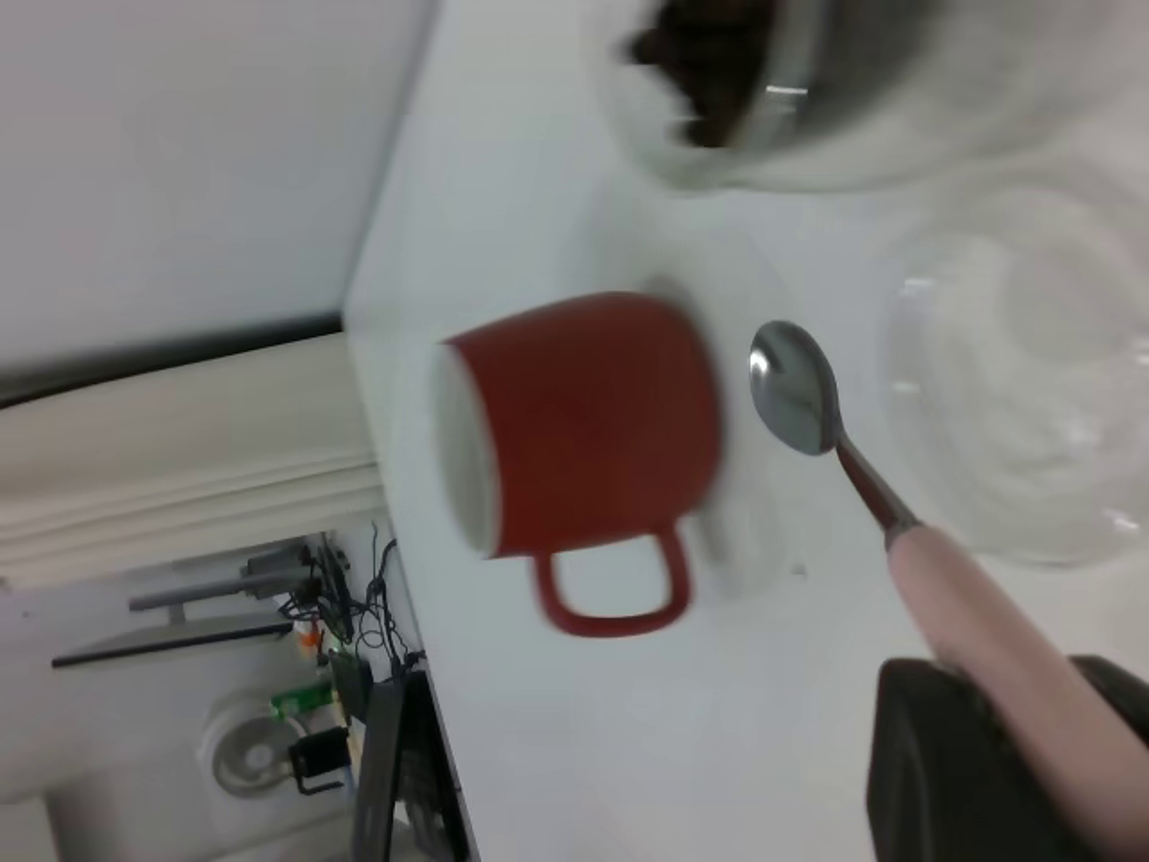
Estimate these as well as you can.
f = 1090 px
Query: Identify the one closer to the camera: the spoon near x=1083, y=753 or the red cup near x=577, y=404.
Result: The spoon is closer.
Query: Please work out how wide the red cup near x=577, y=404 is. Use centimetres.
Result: Probably around 10.5 centimeters.
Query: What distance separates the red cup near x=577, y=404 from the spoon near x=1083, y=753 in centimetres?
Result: Around 25.9 centimeters, point to point.
